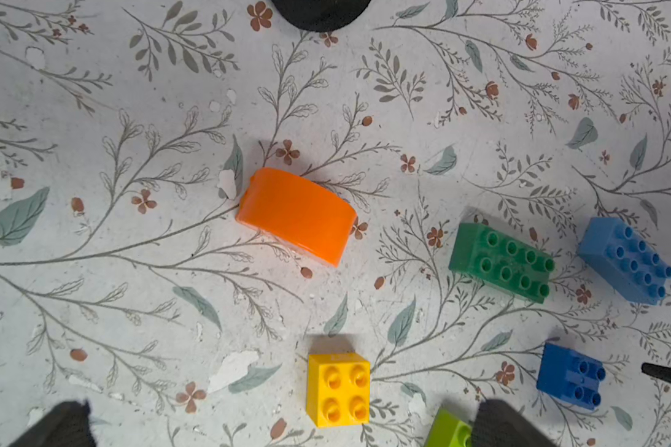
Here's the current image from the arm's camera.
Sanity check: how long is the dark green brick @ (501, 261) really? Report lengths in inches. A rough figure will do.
3
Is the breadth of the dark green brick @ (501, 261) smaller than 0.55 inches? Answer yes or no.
No.
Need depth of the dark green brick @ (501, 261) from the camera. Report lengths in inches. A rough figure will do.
10
